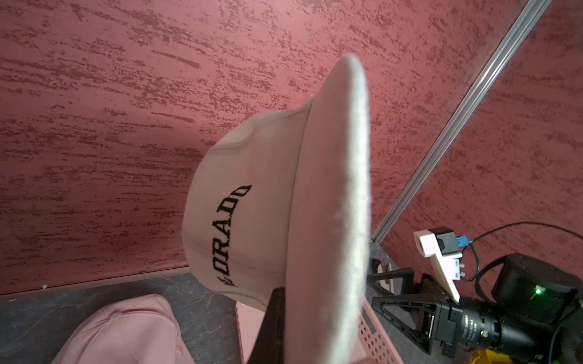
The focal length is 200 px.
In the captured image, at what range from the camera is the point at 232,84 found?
0.362 meters

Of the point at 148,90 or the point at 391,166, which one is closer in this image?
the point at 148,90

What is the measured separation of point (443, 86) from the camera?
0.603 metres

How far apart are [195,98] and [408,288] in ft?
1.553

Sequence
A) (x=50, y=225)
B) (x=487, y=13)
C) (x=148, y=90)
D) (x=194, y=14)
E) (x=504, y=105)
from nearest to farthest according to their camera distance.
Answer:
(x=194, y=14) → (x=148, y=90) → (x=50, y=225) → (x=487, y=13) → (x=504, y=105)

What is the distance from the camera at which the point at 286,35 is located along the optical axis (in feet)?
1.162

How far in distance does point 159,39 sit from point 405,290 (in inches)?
20.98

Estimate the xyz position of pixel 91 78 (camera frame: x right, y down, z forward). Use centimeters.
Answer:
(-27.7, -13.5, 28.7)

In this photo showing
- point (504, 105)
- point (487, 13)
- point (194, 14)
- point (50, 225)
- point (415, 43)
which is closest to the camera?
point (194, 14)

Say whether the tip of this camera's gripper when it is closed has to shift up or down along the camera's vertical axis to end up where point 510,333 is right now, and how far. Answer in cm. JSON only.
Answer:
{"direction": "down", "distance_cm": 13.3}

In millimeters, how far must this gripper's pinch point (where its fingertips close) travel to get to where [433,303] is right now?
265

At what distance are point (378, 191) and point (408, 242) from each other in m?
0.263

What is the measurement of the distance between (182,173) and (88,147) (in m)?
0.143

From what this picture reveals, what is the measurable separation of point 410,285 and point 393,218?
0.600 m

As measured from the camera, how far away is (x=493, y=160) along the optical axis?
638 mm

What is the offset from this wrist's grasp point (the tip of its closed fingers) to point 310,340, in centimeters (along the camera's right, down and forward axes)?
(0.6, -0.9, -3.9)

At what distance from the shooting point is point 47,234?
378 mm

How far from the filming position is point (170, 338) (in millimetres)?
356

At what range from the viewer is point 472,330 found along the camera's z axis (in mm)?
268

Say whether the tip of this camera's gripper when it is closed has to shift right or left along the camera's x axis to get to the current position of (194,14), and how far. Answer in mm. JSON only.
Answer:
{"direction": "left", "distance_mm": 135}

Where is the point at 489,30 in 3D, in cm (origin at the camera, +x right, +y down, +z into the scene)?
(54.2, -38.1, 55.2)

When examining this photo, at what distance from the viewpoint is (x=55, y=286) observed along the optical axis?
44.0 cm

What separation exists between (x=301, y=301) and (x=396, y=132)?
670 millimetres

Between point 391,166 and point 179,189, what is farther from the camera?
point 391,166

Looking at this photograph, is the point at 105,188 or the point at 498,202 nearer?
the point at 105,188

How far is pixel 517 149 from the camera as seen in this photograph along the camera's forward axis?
59.7 cm

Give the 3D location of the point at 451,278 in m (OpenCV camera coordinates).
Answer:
(0.232, 0.132, 0.293)
